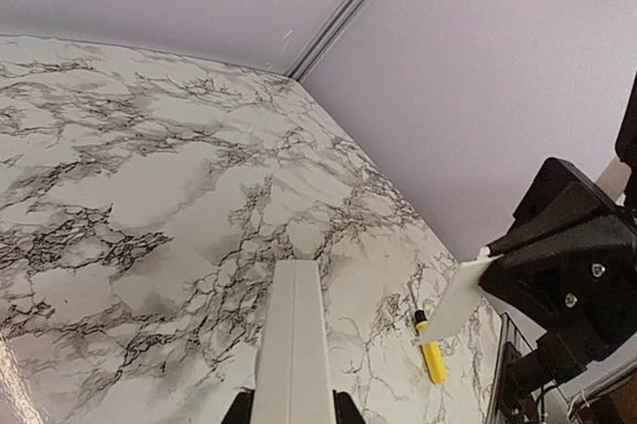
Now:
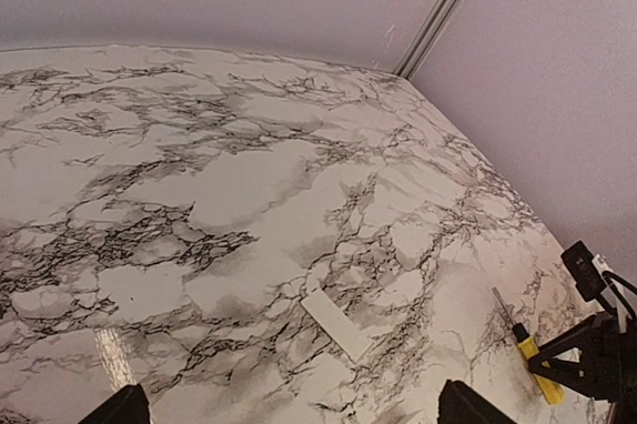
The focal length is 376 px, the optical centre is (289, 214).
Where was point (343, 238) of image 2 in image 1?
[246, 236]
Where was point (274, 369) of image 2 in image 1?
[201, 358]
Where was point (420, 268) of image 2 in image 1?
[315, 262]
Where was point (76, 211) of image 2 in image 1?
[1, 214]
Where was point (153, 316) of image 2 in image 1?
[88, 317]
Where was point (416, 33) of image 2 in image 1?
[312, 39]
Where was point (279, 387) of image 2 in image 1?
[207, 375]
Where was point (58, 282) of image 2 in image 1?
out of view
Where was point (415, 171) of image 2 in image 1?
[306, 172]
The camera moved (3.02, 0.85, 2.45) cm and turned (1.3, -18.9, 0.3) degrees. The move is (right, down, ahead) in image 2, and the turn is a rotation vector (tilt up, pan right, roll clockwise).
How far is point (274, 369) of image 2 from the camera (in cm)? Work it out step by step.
Same point in image 1: (201, 358)
Lens distortion: too large to triangulate
Depth by eye ≈ 22.5 cm
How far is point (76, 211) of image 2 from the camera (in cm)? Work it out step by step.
Same point in image 1: (1, 214)
Lens distortion: too large to triangulate
Depth by eye ≈ 24.1 cm
